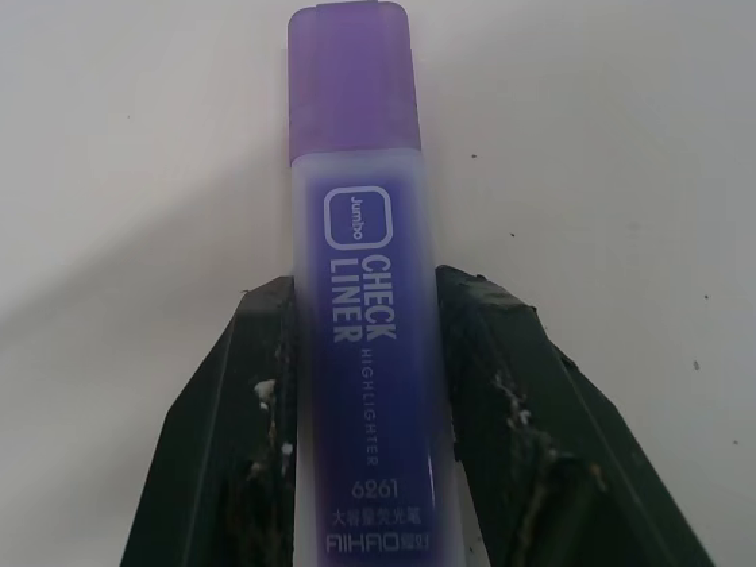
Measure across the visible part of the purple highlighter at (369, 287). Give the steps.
Actual span ≈ 2.3 cm
Opposite edges: (297, 295), (434, 281)
Span in pixels = √((434 − 297)² + (295 − 281)²) = 138 px
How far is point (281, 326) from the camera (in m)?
0.075
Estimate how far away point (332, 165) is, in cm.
9.5
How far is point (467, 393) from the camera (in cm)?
7.6
